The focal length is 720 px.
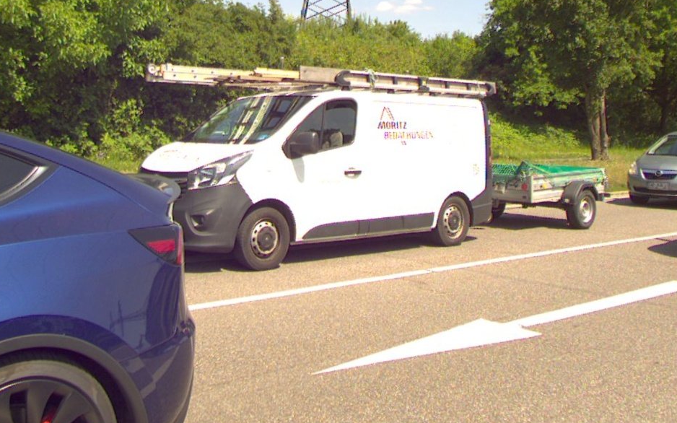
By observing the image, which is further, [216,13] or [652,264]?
[216,13]

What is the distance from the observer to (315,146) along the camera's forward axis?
762 centimetres

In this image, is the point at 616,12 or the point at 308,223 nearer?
the point at 308,223

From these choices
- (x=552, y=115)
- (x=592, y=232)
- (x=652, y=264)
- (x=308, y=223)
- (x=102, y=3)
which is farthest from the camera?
(x=552, y=115)

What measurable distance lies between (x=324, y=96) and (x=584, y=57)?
1629cm

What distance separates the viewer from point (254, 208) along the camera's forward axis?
24.5 ft

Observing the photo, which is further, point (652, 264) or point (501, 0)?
point (501, 0)

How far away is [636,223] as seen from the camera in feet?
41.4

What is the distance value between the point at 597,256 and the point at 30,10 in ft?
46.0

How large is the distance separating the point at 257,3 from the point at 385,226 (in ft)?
65.3

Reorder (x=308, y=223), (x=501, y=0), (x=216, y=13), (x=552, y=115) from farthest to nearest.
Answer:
1. (x=552, y=115)
2. (x=501, y=0)
3. (x=216, y=13)
4. (x=308, y=223)

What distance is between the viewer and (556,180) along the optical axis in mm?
11671

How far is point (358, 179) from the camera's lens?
8.41 m

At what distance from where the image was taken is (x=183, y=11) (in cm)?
2230

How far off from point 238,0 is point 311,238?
57.0 feet

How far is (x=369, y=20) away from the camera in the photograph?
125ft

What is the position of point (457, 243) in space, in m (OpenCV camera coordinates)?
(1.49, 0.38, 9.71)

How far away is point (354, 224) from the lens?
27.4 ft

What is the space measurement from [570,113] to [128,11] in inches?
1077

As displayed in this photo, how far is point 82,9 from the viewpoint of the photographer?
18299mm

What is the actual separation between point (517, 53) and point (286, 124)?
1371 inches

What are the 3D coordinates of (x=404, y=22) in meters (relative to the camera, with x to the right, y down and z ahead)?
(3.67, -10.25, 40.58)

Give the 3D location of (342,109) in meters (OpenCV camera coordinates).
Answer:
(0.04, -1.20, 8.75)
